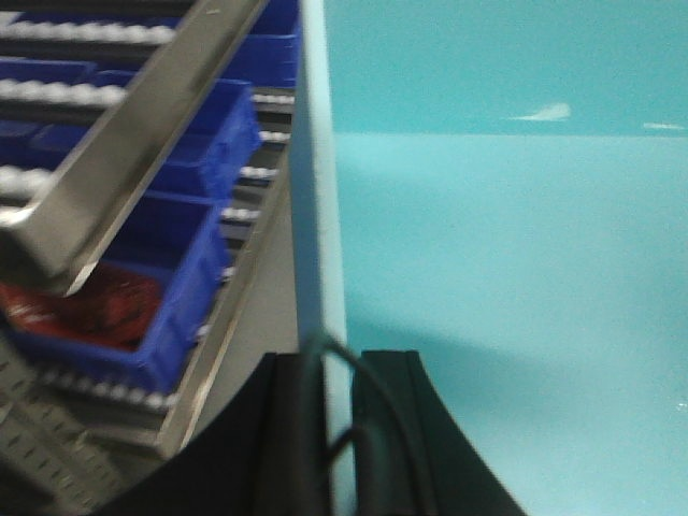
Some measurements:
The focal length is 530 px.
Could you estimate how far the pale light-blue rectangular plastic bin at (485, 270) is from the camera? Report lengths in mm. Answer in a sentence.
The pale light-blue rectangular plastic bin at (485, 270) lies at roughly 218 millimeters from the camera.
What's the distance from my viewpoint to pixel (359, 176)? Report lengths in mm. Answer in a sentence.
The depth at pixel (359, 176) is 234 millimeters.
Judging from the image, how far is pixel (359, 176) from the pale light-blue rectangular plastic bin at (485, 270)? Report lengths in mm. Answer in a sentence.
distance from pixel (359, 176) to the pale light-blue rectangular plastic bin at (485, 270) is roughly 67 millimeters
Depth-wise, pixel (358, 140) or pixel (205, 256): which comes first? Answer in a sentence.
Measured from the camera, the closer of pixel (358, 140) and pixel (205, 256) is pixel (358, 140).
